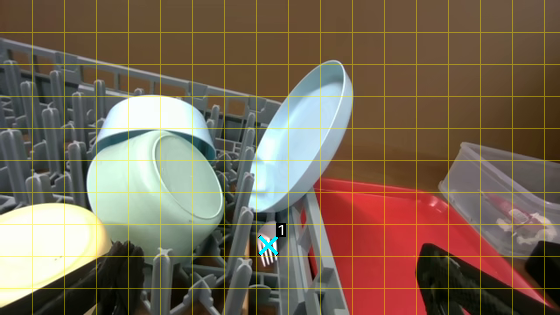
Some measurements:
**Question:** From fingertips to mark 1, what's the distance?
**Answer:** 20 cm

